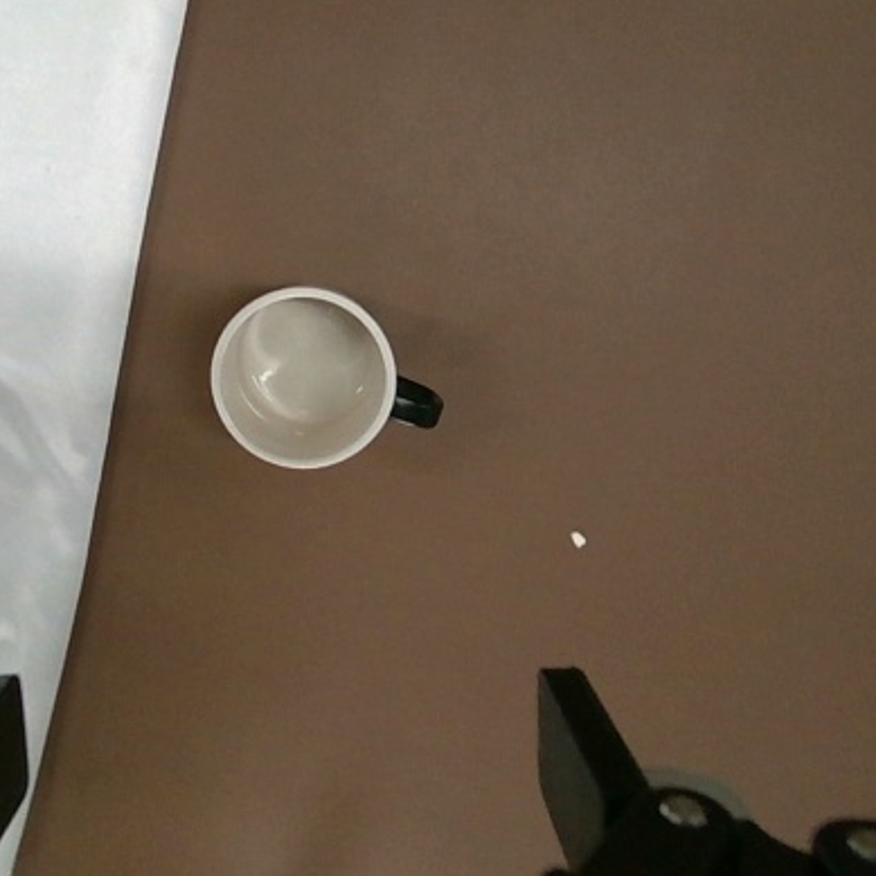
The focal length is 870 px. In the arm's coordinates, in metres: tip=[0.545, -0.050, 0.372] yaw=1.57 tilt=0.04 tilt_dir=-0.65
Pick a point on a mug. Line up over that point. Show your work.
Mug: pixel (307, 386)
Going straight down, the gripper lands at: (332, 373)
Gap right in the image ~ -0.016 m
Gap up in the image ~ -0.007 m
Image right, in the arm's axes = (cos(yaw), sin(yaw)) = (cos(1.57), sin(1.57)) = (0.001, 1.000)
Image up, in the arm's axes = (-sin(yaw), cos(yaw)) = (-1.000, 0.001)
Move = gap right * image right + gap up * image up = -0.016 * (0.001, 1.000) + (-0.007) * (-1.000, 0.001) = (0.007, -0.016) m
Target = tip + move = (0.545, -0.050) + (0.007, -0.016) = (0.552, -0.066) m
Length of the move = sqrt(0.007**2 + (-0.016)**2) = 0.017 m
Already lined up (within 0.02 m)? 0.017 < 0.02, so yes
